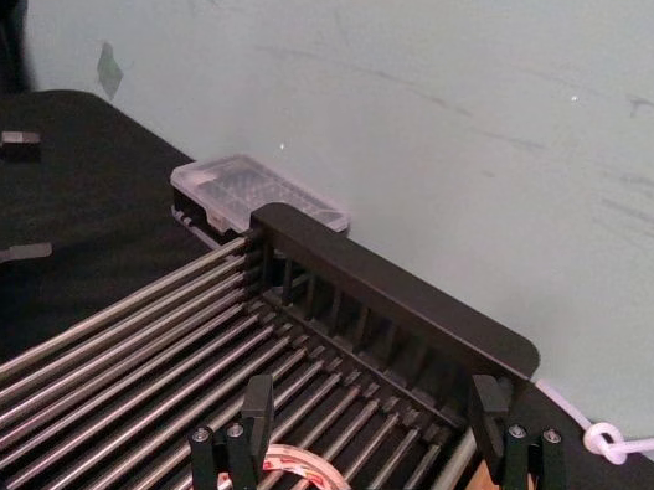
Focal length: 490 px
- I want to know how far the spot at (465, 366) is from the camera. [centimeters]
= 28.0
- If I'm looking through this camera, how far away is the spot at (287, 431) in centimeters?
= 30.0
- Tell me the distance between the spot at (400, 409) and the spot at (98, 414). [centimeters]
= 18.7
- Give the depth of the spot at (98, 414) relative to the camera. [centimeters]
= 30.1
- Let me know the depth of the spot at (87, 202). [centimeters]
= 50.2
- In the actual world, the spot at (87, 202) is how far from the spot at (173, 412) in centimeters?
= 28.0
